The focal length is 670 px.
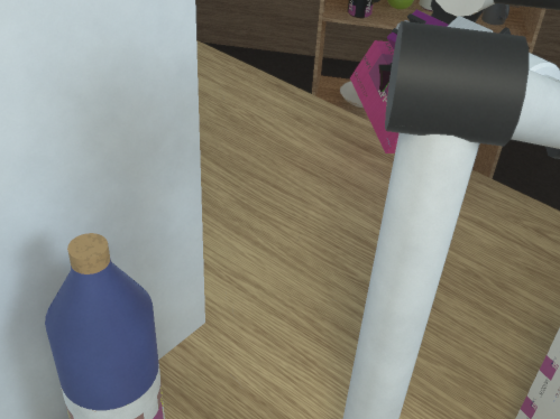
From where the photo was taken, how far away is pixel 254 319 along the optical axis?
0.88m

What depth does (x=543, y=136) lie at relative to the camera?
0.44m

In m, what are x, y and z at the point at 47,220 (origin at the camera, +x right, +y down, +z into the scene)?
(-0.197, 0.009, 0.580)

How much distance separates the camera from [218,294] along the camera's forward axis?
913mm

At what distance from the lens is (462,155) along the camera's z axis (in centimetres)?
37.1

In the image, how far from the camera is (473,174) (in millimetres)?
1156

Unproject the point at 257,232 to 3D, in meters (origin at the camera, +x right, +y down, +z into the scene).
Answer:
(-0.033, 0.035, 1.012)

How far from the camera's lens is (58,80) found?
1.712 feet

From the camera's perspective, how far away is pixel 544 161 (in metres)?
2.42

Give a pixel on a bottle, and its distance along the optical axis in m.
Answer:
(108, 362), 0.554 m

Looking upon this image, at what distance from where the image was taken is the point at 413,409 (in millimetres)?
786
